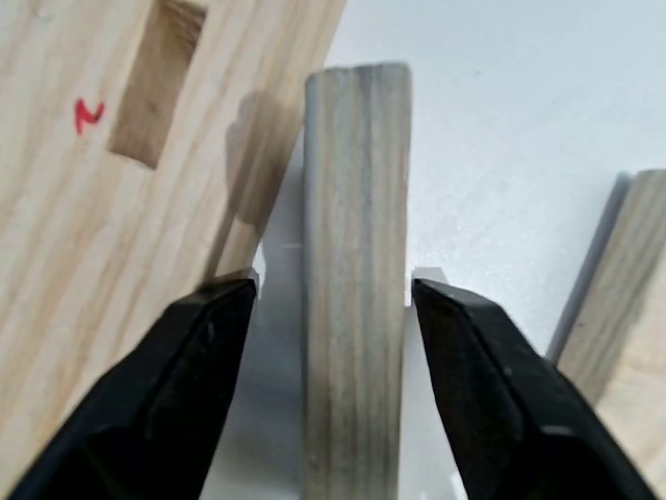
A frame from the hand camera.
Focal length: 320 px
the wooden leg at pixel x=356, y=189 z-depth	78 mm.
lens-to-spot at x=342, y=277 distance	79 mm.
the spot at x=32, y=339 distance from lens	94 mm.
